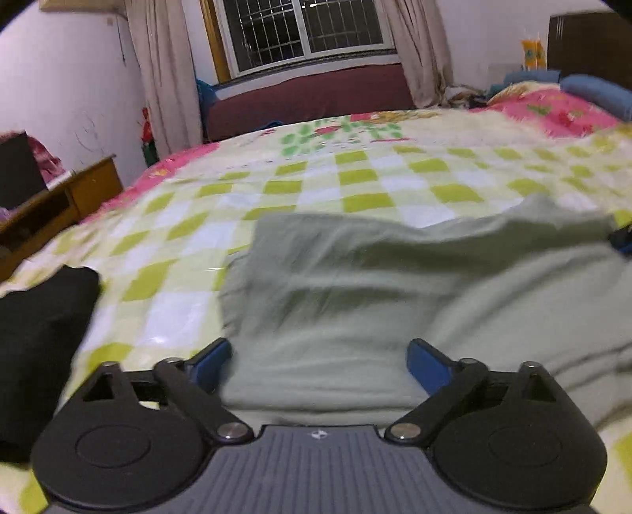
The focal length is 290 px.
In three-dimensional space, how far apart are the surface at <207, 271> and the surface at <77, 220>? (in centimetres)
Just about 129.3 cm.
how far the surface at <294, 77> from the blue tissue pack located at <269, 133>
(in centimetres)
I don't see the blue tissue pack anywhere in the frame.
